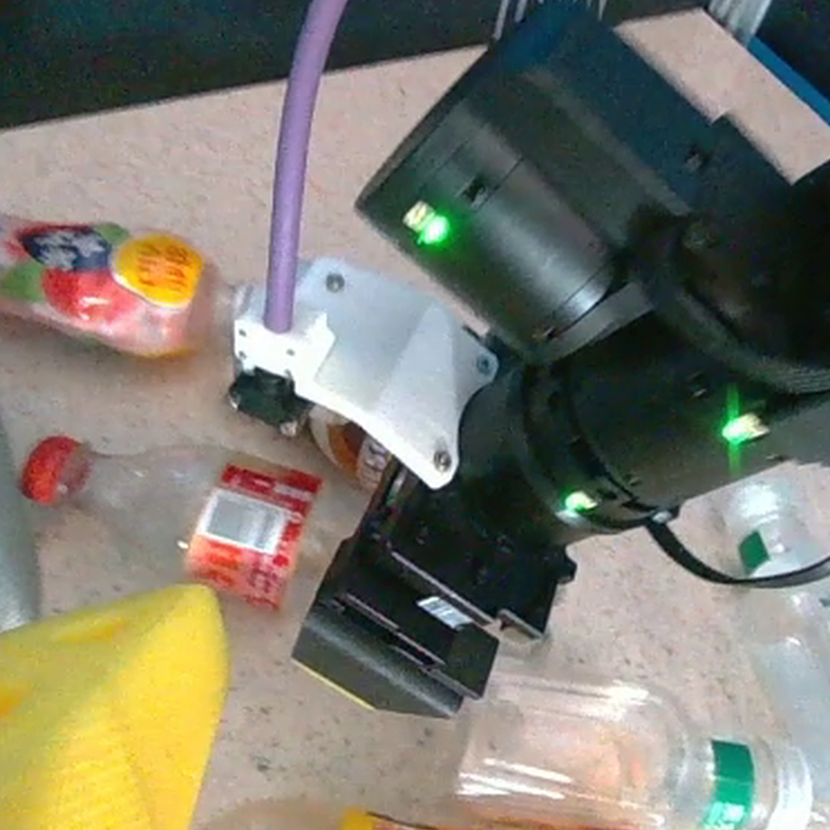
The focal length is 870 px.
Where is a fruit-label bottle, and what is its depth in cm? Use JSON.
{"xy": [99, 274], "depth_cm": 42.3}
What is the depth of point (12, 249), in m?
0.423
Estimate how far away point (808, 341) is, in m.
0.177
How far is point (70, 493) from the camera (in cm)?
38.4
